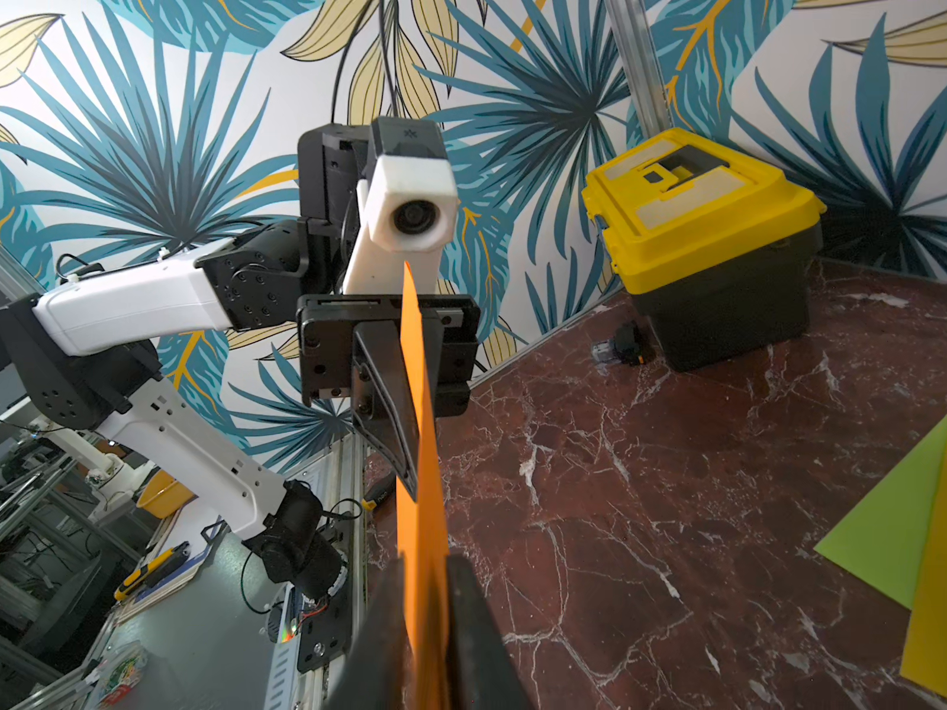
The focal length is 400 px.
Input: How far past the fingertips, in the pointing direction, is the lime green document @ (x=873, y=543)?
Output: About 14.3 cm.
Input: Must the jaws be moved left so they line up with the lime green document @ (x=873, y=543)? Reply YES or NO.
Output: NO.
